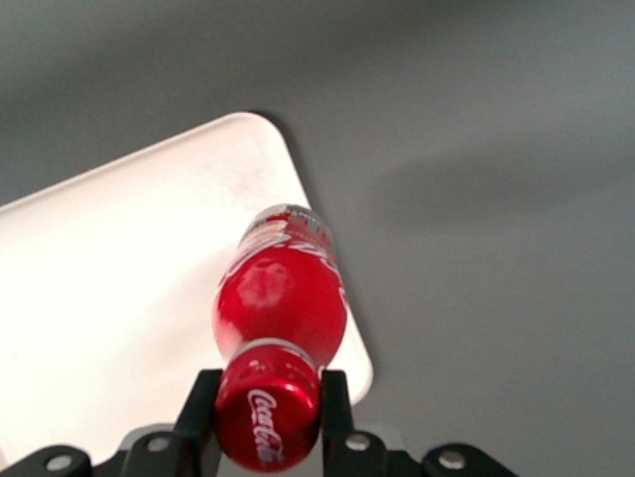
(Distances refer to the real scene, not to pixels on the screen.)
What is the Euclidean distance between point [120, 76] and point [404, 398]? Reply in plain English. Roughly 35.8 cm.
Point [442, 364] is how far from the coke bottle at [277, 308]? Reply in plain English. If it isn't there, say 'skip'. I get 33.2 cm.
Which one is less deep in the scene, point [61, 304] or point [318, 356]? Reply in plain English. Looks like point [318, 356].
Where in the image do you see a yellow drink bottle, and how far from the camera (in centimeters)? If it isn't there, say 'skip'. skip
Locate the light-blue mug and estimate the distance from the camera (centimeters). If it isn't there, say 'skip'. skip
